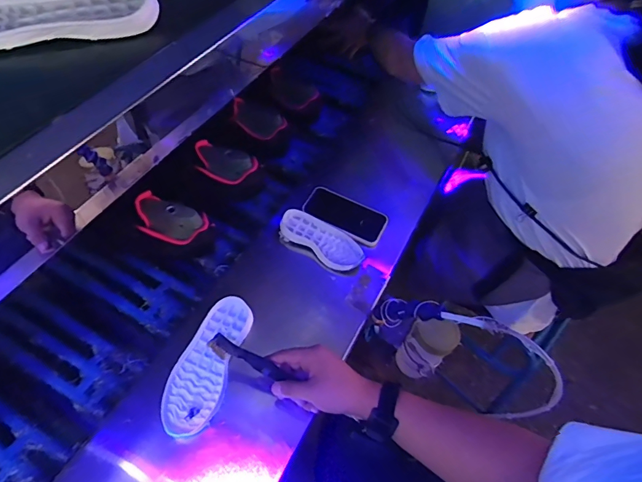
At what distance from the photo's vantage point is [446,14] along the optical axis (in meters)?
1.152

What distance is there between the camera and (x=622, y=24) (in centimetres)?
63.9

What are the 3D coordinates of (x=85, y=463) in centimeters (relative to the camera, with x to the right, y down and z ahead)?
(-30.6, 28.9, 54.0)

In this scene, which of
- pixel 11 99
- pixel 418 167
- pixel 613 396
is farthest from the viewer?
pixel 613 396

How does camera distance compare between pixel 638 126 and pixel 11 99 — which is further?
pixel 638 126

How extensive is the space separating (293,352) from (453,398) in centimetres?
89.9

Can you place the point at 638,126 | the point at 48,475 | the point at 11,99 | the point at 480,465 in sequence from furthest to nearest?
the point at 638,126 → the point at 48,475 → the point at 480,465 → the point at 11,99

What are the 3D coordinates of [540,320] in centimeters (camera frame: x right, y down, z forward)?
(45.9, 16.7, 87.0)

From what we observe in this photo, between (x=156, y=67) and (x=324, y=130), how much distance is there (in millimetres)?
608

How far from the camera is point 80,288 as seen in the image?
0.733 meters

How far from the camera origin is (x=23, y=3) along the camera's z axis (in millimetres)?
519

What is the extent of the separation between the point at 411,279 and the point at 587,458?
64.9 centimetres

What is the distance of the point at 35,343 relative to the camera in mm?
672

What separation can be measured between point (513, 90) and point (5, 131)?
2.367ft

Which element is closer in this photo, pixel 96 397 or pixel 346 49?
pixel 96 397

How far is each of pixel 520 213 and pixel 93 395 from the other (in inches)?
29.71

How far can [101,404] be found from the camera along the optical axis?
2.005 feet

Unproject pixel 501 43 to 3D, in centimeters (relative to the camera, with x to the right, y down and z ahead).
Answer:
(30.0, -32.8, 68.9)

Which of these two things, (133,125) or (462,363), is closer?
(133,125)

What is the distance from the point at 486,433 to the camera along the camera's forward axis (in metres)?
0.481

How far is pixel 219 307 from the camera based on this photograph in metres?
0.666

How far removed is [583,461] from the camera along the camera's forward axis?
1.309 ft

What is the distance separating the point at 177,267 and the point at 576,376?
4.478ft
